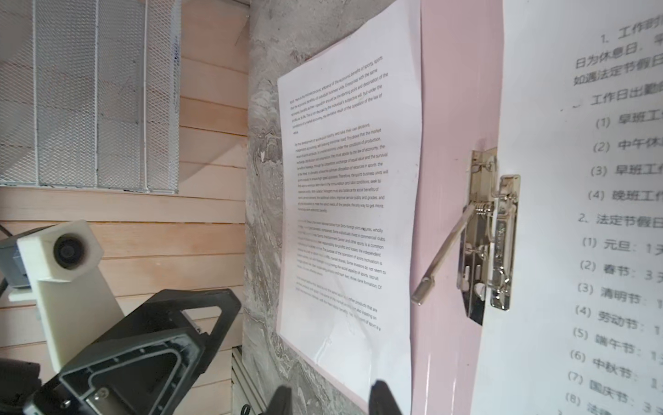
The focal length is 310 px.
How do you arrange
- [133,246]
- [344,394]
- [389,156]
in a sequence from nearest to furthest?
[389,156] → [344,394] → [133,246]

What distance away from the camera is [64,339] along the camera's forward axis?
18.0 centimetres

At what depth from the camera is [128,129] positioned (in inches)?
19.85

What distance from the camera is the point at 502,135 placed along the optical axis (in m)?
0.18

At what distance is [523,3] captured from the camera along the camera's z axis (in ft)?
0.57

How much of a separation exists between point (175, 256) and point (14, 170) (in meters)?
0.28

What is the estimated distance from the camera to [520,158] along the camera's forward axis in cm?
16.9

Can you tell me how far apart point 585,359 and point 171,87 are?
608mm

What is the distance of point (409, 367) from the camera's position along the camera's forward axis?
22.6 centimetres

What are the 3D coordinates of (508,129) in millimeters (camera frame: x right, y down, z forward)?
(97, -40, 175)

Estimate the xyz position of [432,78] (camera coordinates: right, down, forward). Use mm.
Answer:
(70, -83, 222)

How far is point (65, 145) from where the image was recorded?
465 millimetres

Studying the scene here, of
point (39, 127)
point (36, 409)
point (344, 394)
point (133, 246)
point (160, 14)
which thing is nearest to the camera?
point (36, 409)

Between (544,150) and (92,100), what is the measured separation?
0.59 m

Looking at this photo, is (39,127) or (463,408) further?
(39,127)

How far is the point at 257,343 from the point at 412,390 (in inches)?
15.67

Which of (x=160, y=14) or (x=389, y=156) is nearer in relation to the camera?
(x=389, y=156)

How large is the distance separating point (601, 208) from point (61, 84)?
2.101 feet

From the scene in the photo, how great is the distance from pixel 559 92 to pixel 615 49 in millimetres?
23

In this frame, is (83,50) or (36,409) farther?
(83,50)

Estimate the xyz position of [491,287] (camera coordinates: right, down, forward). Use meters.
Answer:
(0.091, 0.044, 0.177)

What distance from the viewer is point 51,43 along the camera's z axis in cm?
45.3

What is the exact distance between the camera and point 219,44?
0.66 metres
